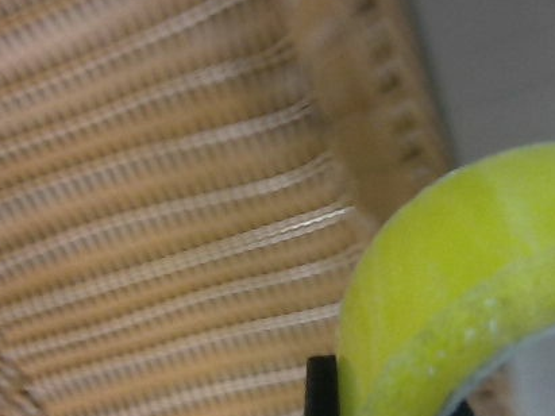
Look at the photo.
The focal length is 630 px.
Length of the straight line joining the point at (x=6, y=49) and the point at (x=243, y=139) (cm)?
About 9.7 centimeters.

Nearer to camera: the point at (x=420, y=54), or the point at (x=172, y=336)?
The point at (x=420, y=54).

What's the depth to the point at (x=6, y=49) (cm)?
About 25.8 centimeters.

